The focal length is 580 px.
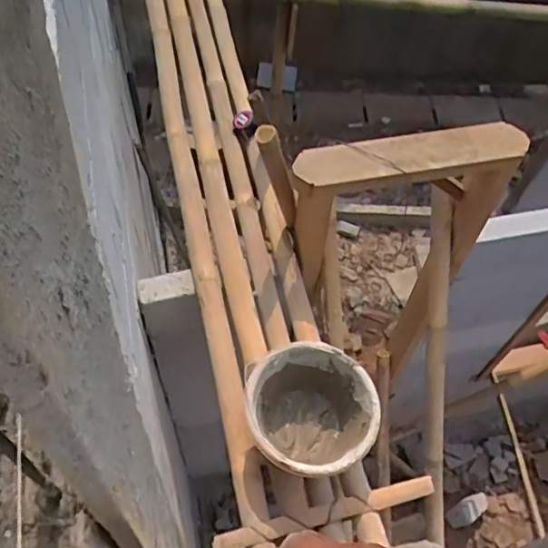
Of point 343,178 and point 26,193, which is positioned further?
point 343,178

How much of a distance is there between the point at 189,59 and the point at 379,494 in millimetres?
1529

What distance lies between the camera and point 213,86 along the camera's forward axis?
6.349 feet

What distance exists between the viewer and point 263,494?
119.6 centimetres

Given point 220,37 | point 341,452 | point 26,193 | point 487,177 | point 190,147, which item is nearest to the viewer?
point 26,193

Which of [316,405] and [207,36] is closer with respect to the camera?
[316,405]

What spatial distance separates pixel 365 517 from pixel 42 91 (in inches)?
45.64

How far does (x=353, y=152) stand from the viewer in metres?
1.307

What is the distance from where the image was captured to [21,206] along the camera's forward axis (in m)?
0.223

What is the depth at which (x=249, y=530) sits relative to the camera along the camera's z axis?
1176 mm

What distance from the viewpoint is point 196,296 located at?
1.512 meters

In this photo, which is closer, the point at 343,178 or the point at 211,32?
the point at 343,178

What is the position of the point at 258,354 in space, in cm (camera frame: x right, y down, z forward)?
(-3.9, 19.6, 141.9)

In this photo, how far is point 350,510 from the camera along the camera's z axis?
121.8 centimetres

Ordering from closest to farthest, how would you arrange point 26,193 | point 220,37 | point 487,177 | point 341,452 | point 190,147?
point 26,193, point 341,452, point 487,177, point 190,147, point 220,37

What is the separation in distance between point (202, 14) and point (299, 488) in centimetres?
173.0

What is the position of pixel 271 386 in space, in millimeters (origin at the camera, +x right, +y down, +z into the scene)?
(-5, 249, 1292)

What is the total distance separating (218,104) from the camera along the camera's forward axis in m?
1.871

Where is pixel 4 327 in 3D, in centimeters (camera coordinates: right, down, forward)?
(-9.2, 1.8, 19.8)

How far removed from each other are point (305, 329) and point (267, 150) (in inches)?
18.10

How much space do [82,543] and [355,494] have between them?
2.926ft

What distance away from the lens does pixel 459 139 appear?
1369 mm

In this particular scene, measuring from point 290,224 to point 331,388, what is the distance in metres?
0.483
